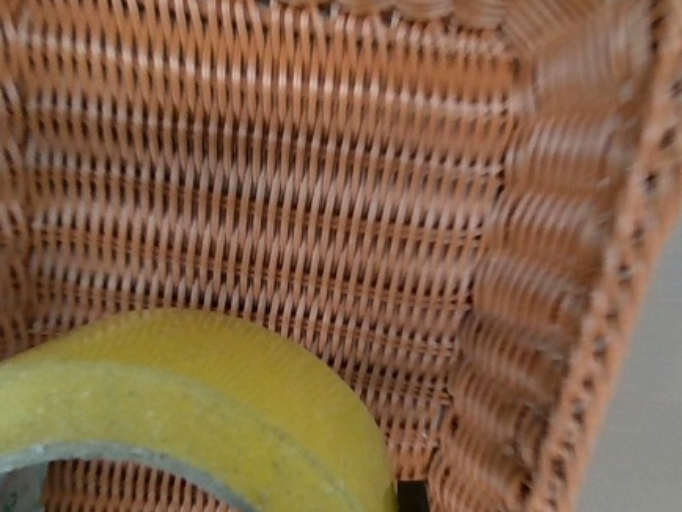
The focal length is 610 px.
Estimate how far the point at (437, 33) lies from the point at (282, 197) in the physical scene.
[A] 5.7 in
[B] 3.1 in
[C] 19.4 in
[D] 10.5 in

B

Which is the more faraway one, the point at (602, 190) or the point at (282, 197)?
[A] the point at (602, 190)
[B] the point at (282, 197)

B

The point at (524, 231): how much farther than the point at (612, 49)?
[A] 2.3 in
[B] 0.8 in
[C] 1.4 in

C

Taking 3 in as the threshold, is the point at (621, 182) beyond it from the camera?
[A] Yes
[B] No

A

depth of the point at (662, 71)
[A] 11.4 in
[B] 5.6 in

B

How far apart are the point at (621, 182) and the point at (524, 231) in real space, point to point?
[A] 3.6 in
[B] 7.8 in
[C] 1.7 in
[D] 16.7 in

C

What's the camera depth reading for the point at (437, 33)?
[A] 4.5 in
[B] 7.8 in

B

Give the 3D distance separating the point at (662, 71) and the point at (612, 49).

0.8 in.

